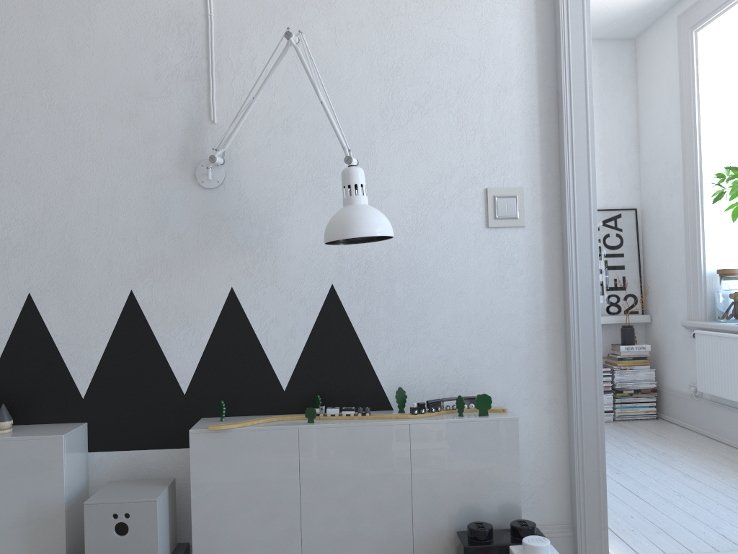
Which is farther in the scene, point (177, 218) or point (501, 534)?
point (177, 218)

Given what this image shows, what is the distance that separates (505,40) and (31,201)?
63.2 inches

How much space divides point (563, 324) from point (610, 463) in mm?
1888

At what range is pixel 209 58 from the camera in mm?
2039

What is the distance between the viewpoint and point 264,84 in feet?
6.34

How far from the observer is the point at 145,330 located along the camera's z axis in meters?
2.02

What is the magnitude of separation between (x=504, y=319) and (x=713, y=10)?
3.12 meters

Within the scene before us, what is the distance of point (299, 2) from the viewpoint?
206 centimetres

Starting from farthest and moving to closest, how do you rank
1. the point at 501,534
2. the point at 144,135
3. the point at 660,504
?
1. the point at 660,504
2. the point at 144,135
3. the point at 501,534

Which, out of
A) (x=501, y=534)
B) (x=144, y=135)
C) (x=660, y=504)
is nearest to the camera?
(x=501, y=534)

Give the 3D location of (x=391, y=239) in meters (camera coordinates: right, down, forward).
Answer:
(0.07, -0.14, 2.07)

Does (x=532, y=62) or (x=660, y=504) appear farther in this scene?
(x=660, y=504)

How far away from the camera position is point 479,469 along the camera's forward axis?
190cm

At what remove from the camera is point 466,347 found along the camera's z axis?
81.7 inches

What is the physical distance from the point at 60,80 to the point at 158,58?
0.32 metres

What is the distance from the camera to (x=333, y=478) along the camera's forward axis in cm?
187

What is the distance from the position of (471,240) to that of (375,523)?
92 centimetres

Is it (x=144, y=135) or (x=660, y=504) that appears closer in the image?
(x=144, y=135)

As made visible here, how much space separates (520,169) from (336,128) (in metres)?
0.65

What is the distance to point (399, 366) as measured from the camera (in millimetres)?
2062

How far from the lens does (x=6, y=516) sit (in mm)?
1823

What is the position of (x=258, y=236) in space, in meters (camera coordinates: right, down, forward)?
(-0.35, -0.15, 2.04)

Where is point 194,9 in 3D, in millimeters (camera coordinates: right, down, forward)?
(-557, -873, 2044)
